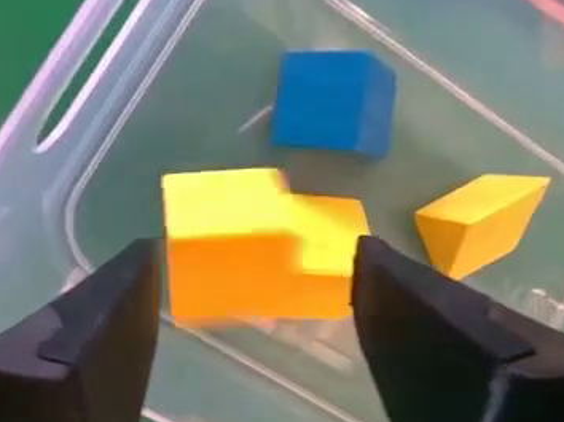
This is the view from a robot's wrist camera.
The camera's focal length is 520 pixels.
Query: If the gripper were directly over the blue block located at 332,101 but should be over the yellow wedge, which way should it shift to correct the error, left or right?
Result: right
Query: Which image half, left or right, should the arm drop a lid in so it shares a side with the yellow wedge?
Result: right
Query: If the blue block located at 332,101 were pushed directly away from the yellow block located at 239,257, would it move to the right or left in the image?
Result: right
